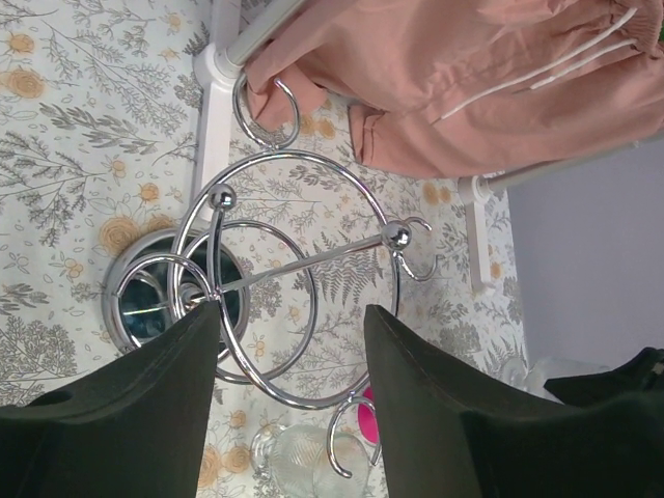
Operator: Is point 315,148 located more distant from the camera compared to point 44,85?
Robot: yep
Operator: Between point 44,85 and point 218,277, how far is it, in inches?
Robot: 13.2 in
Operator: From this vantage point, how far off is point 289,113, in inches?
Robot: 21.3 in
Operator: What distance is point 77,351 from the camera at, in inches?
Robot: 14.7 in
Operator: Which object, point 218,277 or point 501,84, has more distance to the camera?
Robot: point 501,84
Operator: Camera distance of point 392,177, in inches?
Robot: 27.1 in
Operator: How far apart are point 315,148 and point 77,351 in real space, point to point, in inches?
Robot: 14.8 in
